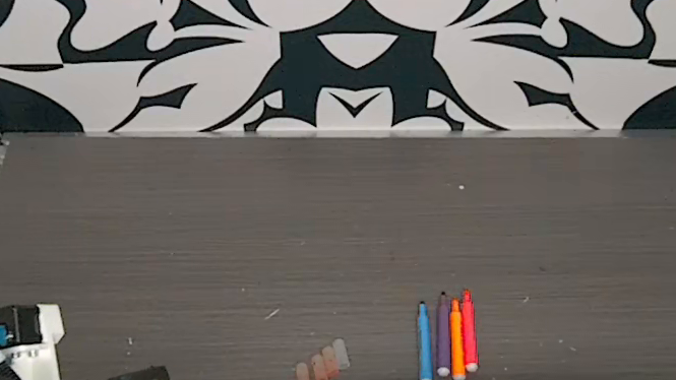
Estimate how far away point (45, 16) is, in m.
1.106
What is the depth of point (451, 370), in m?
0.963
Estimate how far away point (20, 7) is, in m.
1.101
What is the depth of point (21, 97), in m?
1.213
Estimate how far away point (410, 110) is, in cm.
123.7
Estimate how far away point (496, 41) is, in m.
1.150
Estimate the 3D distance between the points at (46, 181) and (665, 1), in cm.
96.7
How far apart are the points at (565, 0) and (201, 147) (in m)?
0.600
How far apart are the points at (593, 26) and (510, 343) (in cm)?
48.9
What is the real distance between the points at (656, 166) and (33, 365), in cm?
100.4
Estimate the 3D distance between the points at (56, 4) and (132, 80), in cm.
15.9
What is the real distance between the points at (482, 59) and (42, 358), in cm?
81.7
